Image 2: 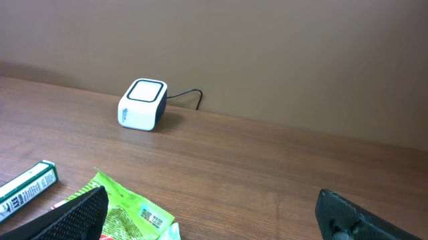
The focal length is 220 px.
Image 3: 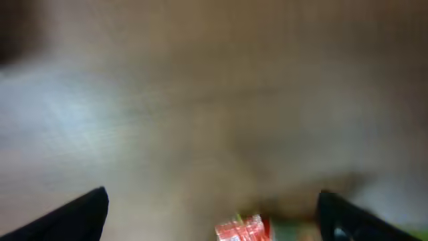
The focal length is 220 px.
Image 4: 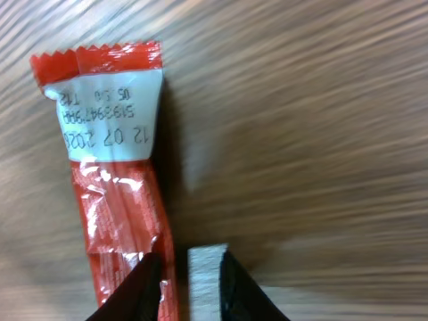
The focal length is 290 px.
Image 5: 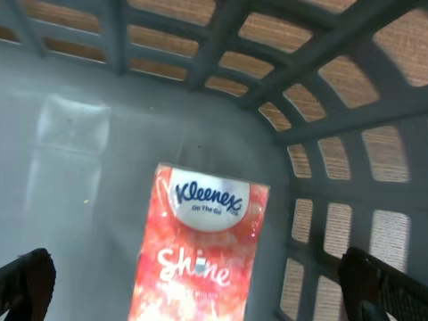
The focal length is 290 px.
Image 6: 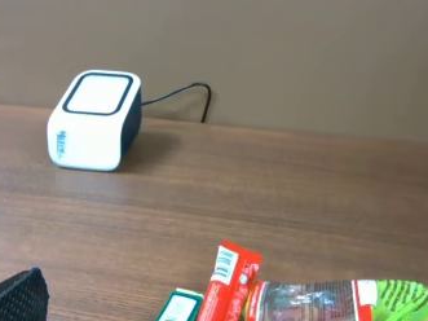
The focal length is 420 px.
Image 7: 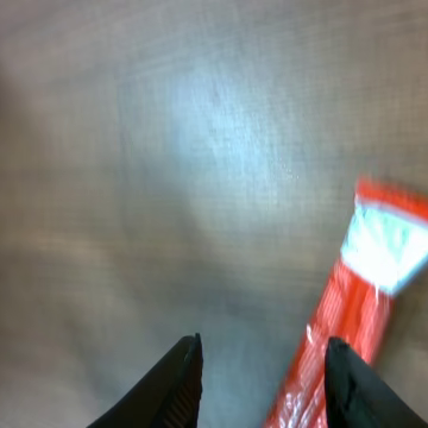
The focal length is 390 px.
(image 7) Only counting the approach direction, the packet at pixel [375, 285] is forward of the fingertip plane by 4.5 centimetres.
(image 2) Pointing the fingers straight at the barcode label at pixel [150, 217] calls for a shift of 7.6 centimetres to the left and 14.8 centimetres down.
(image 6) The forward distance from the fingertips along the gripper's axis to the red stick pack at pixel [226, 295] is 12.8 centimetres.
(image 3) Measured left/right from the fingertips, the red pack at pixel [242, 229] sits 2.7 centimetres to the right.
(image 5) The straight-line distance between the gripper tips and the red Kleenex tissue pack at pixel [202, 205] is 3.2 centimetres.
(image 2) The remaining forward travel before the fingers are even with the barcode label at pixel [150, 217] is 11.8 centimetres.
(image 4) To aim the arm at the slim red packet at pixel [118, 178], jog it 2.2 centimetres to the left and 2.9 centimetres up.
